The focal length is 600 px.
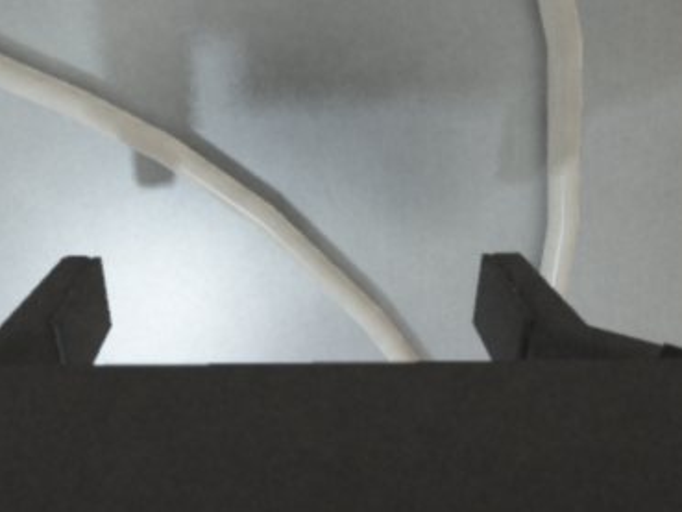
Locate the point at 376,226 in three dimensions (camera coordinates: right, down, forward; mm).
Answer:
(8, -7, 146)

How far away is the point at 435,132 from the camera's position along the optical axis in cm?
13.7

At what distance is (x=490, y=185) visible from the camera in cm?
14.3

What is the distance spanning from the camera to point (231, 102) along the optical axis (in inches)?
5.11

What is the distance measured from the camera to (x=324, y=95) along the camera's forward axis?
13.1 cm

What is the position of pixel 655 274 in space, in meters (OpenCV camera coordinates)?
(0.079, 0.004, 0.158)

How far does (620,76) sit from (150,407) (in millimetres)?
127

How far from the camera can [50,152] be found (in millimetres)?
131

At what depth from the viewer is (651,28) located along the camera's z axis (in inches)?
5.16

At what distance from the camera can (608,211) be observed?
14.9 centimetres

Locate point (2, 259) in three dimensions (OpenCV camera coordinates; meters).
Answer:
(-0.083, 0.001, 0.141)

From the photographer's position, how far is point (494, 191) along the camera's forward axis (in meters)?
0.144

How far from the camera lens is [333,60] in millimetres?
128
